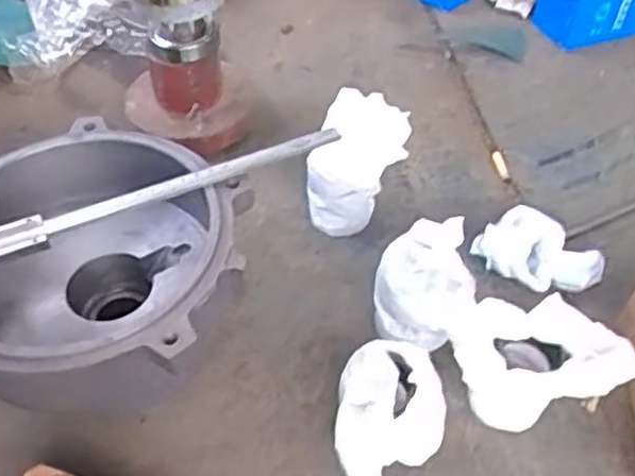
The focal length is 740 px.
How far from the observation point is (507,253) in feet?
1.900

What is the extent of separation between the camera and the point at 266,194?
25.48 inches

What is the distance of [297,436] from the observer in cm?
49.6

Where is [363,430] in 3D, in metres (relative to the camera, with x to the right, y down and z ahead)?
(0.026, 0.109, 0.421)

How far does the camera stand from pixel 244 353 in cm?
53.1

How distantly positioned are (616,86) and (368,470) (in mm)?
538

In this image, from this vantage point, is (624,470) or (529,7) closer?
(624,470)

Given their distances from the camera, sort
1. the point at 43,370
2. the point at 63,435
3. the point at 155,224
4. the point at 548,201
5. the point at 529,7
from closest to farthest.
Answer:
1. the point at 43,370
2. the point at 63,435
3. the point at 155,224
4. the point at 548,201
5. the point at 529,7

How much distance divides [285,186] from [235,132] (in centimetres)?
6.5

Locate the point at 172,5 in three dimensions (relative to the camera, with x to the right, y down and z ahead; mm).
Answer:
(-110, -177, 564)

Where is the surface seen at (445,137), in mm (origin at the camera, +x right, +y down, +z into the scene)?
(117, -92, 688)

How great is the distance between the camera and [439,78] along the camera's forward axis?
763 mm

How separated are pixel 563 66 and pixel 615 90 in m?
0.059

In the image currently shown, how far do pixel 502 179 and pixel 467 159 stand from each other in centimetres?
4.0

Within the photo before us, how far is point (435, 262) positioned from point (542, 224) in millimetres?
164

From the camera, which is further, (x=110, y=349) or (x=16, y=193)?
(x=16, y=193)

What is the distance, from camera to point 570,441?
495mm

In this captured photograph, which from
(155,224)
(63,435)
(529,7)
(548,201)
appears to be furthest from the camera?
(529,7)

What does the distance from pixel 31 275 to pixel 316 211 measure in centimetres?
22.8

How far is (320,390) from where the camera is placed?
0.516 m

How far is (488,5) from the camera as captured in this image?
2.791 ft

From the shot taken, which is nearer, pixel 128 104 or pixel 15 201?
pixel 15 201

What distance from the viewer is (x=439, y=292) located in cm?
47.6
